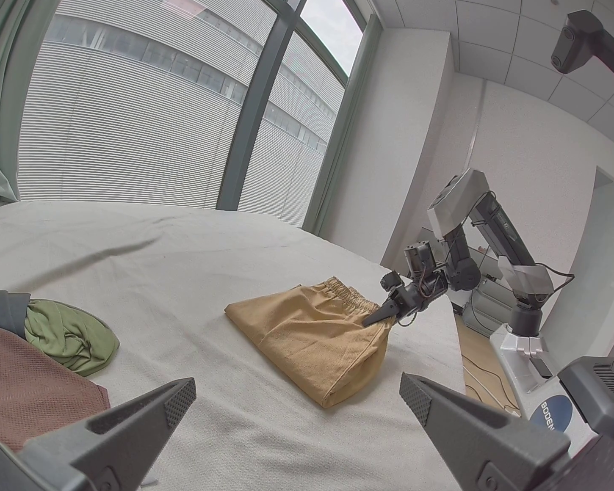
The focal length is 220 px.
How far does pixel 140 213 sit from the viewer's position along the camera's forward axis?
0.79 meters

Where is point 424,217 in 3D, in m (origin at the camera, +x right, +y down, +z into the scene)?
(1.425, -0.358, 2.509)

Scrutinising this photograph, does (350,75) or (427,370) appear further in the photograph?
(350,75)

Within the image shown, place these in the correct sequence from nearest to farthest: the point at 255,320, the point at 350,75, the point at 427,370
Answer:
1. the point at 255,320
2. the point at 427,370
3. the point at 350,75

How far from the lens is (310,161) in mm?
2110

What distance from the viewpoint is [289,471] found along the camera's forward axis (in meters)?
0.15

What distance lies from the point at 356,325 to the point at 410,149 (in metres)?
2.12

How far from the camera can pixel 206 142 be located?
127.2 cm

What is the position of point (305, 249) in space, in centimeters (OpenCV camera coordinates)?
(-0.5, 1.8, 103.8)

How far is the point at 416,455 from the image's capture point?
0.19 meters

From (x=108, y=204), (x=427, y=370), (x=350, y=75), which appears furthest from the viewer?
(x=350, y=75)

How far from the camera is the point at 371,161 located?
2128 millimetres

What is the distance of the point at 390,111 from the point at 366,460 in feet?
8.34

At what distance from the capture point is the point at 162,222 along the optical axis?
29.53 inches

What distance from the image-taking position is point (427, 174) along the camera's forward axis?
8.017 ft

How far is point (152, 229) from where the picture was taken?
64.9 centimetres

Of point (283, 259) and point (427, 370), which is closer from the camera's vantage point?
point (427, 370)

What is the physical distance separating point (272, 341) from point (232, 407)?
0.12 m

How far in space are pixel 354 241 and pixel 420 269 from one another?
1860 millimetres

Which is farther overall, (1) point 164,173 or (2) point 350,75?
(2) point 350,75

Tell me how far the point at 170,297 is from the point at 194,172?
1181mm

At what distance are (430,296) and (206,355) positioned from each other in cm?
41.8

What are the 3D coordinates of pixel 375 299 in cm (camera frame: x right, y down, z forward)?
(22.3, 17.0, 67.8)
